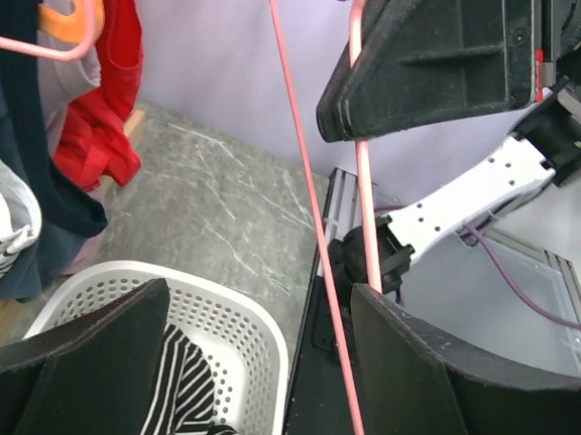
> Compared to the white basket @ [239, 337], is the navy garment @ [1, 78] more to the left or to the right in this photo?
Left
> To get the navy garment @ [1, 78] to the white basket @ [239, 337], which way does it have to go in the frame: down or up?
Down
